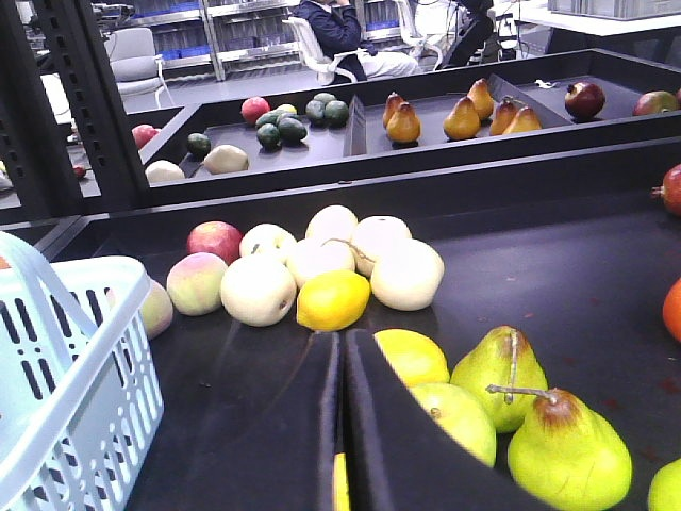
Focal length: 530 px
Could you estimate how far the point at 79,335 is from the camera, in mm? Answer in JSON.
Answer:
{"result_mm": 494}
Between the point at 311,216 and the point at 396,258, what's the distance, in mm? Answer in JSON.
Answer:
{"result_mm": 266}
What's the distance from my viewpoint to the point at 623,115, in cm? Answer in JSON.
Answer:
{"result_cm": 113.5}
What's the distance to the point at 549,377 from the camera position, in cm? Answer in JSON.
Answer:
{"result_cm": 48.1}
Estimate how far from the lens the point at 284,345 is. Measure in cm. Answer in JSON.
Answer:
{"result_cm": 58.0}
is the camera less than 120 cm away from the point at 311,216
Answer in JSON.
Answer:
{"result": true}
